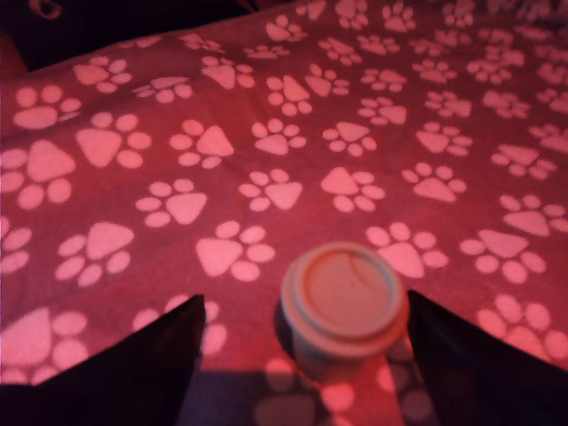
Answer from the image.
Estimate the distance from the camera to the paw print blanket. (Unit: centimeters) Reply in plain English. Somewhere near 19.7 centimeters.
